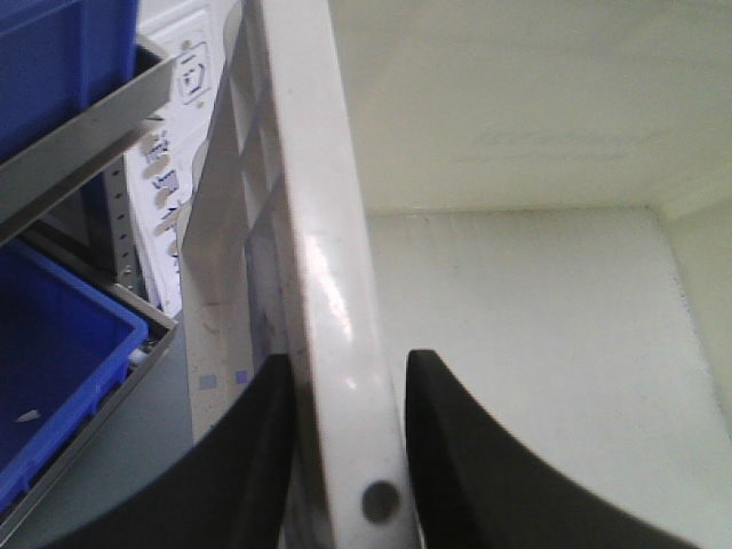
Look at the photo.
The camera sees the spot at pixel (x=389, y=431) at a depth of 9.9 centimetres.
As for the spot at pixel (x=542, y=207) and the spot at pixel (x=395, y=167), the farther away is the spot at pixel (x=542, y=207).
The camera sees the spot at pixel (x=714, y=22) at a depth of 24.2 centimetres.
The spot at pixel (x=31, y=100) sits 43.0 centimetres from the camera.
